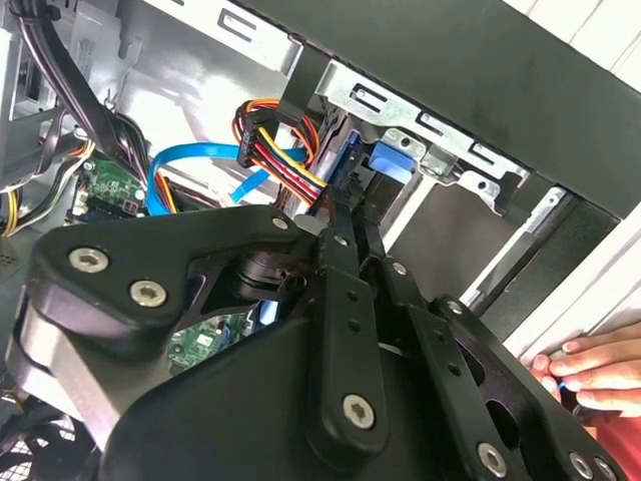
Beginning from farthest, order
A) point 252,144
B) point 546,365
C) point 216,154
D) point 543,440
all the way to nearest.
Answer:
point 546,365, point 216,154, point 252,144, point 543,440

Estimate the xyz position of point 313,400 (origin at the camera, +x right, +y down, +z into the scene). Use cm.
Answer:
(-0.1, 2.7, 6.6)

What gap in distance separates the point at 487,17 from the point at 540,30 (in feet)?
0.06

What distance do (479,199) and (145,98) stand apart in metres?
0.25

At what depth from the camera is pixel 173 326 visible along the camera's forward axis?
71mm

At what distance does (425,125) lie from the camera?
0.447ft

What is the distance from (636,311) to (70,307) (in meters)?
0.48

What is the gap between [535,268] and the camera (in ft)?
0.51

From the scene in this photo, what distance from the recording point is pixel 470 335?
0.11 m

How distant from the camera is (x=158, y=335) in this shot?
69 mm

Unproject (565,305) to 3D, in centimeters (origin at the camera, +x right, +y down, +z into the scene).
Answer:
(23.8, 6.5, 37.9)

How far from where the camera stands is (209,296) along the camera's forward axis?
10.6 cm

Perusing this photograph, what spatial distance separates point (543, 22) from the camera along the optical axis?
0.901 ft

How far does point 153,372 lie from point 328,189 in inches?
4.04

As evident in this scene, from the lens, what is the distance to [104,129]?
193 millimetres

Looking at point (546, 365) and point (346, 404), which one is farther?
point (546, 365)

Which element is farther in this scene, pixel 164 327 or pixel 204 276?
pixel 204 276

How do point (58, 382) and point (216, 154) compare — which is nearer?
point (58, 382)

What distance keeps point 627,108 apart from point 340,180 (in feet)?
0.33

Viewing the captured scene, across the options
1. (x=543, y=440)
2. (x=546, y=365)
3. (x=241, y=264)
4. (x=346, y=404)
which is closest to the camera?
(x=346, y=404)

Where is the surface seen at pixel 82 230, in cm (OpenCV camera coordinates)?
(-4.6, -0.1, 7.6)

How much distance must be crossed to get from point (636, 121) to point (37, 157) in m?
0.30

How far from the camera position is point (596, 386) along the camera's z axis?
13.97 inches
